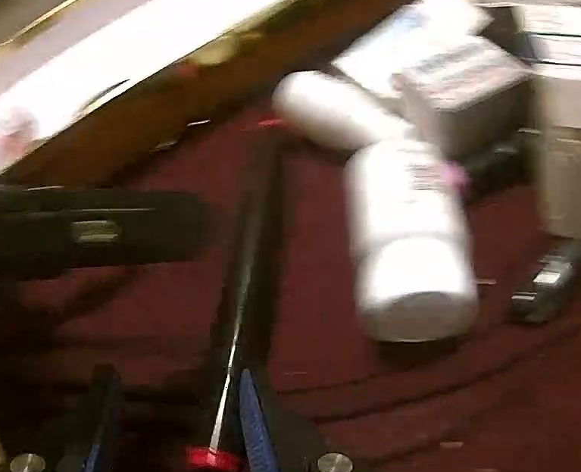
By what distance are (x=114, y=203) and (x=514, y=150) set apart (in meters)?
0.138

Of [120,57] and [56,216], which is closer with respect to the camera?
[56,216]

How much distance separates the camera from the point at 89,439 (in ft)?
0.261

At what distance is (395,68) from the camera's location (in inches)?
7.13

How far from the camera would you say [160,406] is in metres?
0.138

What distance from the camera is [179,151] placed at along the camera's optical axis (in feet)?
0.722

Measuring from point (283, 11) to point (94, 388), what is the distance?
0.198m

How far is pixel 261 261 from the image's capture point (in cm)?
15.3

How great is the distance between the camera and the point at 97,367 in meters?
0.106

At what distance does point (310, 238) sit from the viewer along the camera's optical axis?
0.552 ft

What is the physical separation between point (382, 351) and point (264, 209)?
6.6 cm

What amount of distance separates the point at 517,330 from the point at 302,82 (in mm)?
123

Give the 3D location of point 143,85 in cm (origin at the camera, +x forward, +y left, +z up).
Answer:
(19.9, 6.5, 7.0)

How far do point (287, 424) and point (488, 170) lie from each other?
0.113 metres

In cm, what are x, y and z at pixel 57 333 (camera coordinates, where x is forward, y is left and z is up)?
(16.6, 9.1, -3.9)

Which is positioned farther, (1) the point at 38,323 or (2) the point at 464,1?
(2) the point at 464,1

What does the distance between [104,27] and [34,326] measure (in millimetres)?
303

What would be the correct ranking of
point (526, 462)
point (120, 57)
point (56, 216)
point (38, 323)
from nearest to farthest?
point (56, 216) → point (526, 462) → point (38, 323) → point (120, 57)

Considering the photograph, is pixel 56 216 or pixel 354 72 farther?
pixel 354 72

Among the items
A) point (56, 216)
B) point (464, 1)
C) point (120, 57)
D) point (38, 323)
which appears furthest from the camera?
point (120, 57)

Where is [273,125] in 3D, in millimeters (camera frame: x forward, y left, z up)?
(215, 7, 51)

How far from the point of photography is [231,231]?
0.178m

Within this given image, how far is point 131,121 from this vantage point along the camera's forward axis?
0.206 metres
